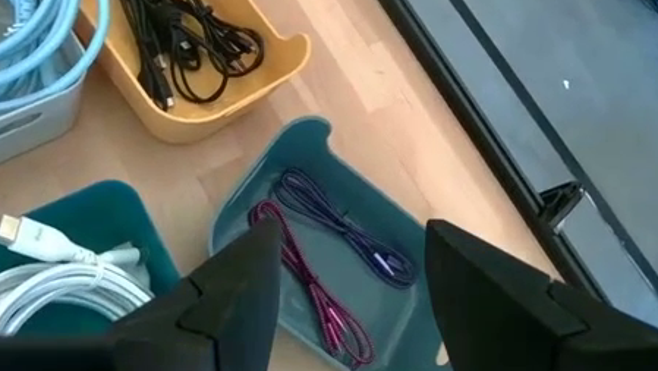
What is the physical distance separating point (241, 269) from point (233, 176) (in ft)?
1.10

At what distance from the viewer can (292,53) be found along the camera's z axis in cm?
39.5

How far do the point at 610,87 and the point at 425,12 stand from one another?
967mm

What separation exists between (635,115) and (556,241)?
2016 millimetres

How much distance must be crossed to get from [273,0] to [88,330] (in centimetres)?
34.4

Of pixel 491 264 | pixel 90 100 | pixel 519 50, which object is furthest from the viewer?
pixel 519 50

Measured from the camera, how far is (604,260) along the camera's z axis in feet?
5.83

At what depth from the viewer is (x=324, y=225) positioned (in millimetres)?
420

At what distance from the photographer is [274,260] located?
3.74 inches

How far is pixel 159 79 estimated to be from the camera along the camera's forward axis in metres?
0.39

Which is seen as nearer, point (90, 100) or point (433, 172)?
point (90, 100)

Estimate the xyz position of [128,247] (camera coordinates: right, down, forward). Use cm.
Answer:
(-14.4, 4.4, 33.9)

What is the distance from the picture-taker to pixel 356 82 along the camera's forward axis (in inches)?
19.27

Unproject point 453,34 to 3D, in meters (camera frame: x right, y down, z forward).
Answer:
(0.485, -0.590, 1.838)

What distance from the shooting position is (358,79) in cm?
49.1

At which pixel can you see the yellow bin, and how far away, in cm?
[236,85], 42.6 cm

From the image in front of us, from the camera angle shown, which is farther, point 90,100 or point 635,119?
point 635,119

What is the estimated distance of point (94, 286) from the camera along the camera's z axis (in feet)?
0.95
